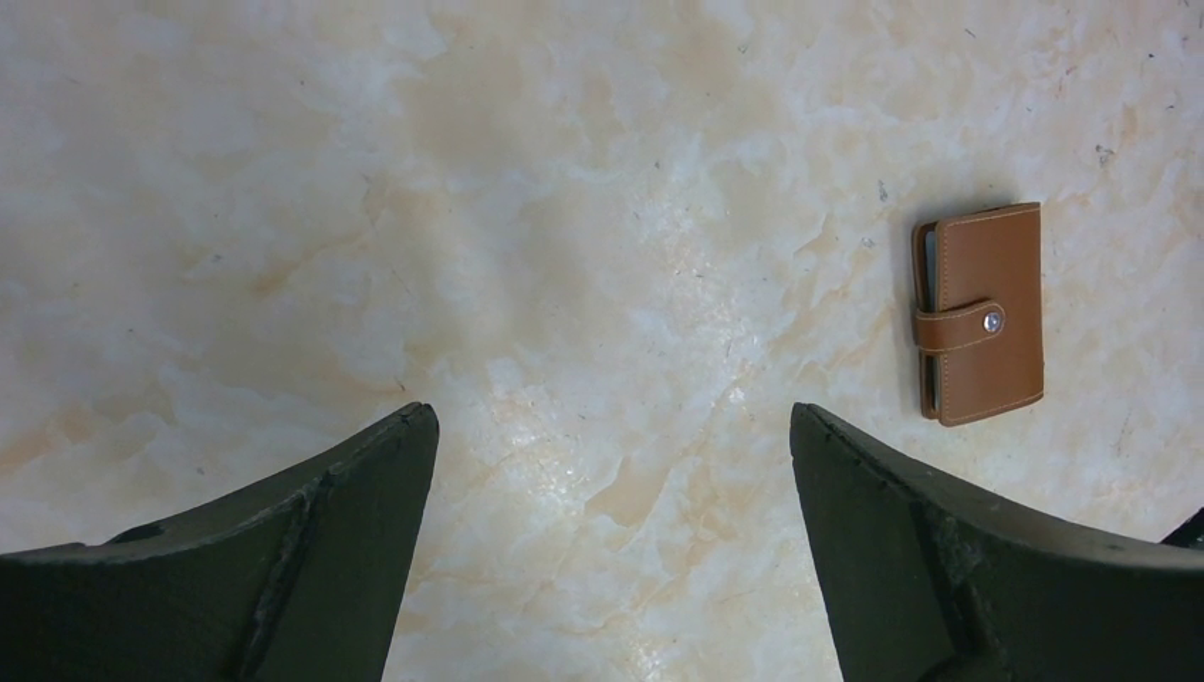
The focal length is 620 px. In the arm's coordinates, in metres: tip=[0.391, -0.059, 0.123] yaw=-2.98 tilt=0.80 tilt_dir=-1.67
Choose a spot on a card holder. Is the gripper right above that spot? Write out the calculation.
Card holder: at (976, 252)
Where the gripper would land: (542, 361)
Gap right in the image ≈ 0.207 m
Gap up in the image ≈ 0.047 m
Image right, in the arm's axes = (cos(yaw), sin(yaw)) = (cos(-2.98), sin(-2.98)) = (-0.987, -0.161)
Image up, in the arm's axes = (-sin(yaw), cos(yaw)) = (0.161, -0.987)
Move = gap right × image right + gap up × image up = 0.207 × (-0.987, -0.161) + 0.047 × (0.161, -0.987) = (-0.197, -0.080) m
Goal = tip + move = (0.391, -0.059) + (-0.197, -0.080) = (0.194, -0.139) m
Distance to move = √((-0.197)² + (-0.080)²) = 0.213 m
Lined up (within 0.02 m)? 0.213 ≥ 0.02, so no
